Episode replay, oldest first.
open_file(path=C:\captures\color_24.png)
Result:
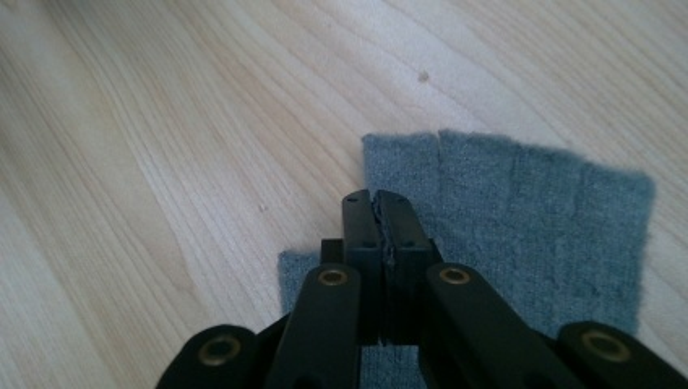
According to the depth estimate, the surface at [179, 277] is 124 millimeters from the camera.
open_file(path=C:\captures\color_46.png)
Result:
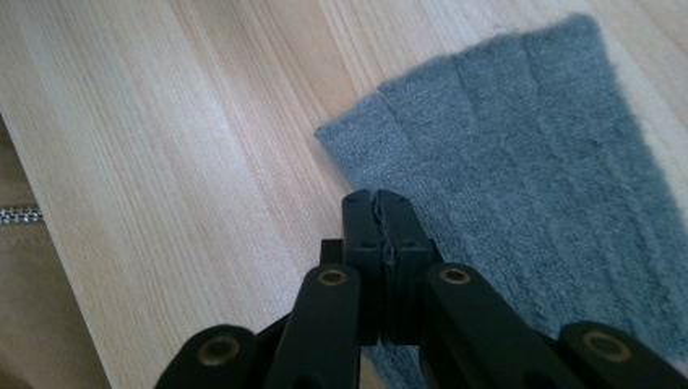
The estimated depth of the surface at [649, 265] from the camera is 103 millimeters.
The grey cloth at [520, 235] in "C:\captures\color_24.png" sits 96 millimeters from the camera.
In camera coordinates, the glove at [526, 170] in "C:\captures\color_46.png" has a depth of 110 millimeters.
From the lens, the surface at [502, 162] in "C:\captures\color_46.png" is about 112 millimeters away.
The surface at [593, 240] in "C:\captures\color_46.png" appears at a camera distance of 105 millimeters.
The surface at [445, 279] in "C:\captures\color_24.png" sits 69 millimeters from the camera.
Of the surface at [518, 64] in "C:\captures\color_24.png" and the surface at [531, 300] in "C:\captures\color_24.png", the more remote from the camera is the surface at [518, 64] in "C:\captures\color_24.png".
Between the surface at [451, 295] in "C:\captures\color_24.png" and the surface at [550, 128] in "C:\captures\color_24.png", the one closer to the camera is the surface at [451, 295] in "C:\captures\color_24.png".
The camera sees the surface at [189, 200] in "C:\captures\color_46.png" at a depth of 128 millimeters.
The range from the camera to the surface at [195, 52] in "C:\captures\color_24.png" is 137 millimeters.
